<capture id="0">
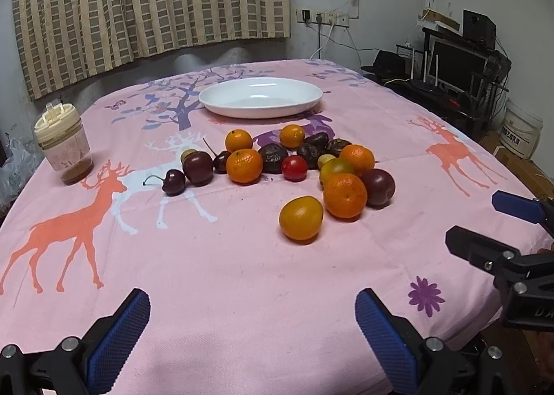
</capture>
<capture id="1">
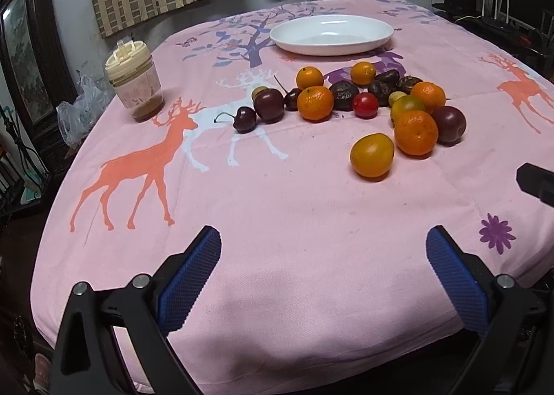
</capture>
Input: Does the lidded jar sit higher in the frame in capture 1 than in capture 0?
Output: Yes.
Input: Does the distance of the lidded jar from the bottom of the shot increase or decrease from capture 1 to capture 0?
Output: Decrease.
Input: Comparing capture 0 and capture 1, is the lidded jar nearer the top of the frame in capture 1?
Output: Yes.
